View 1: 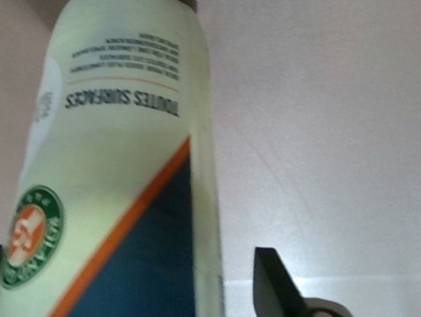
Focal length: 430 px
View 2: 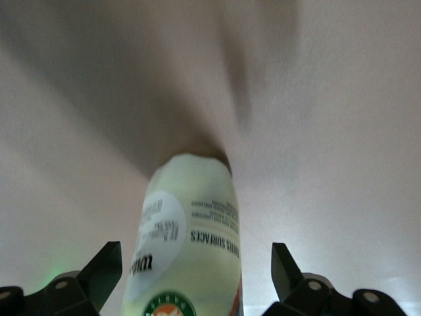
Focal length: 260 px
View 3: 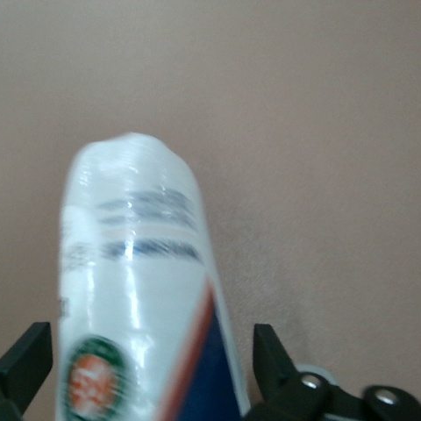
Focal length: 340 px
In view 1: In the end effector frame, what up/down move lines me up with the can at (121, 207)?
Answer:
4.0 cm up
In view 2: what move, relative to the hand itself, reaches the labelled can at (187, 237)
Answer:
0.4 cm left, 2.1 cm up, 1.9 cm back
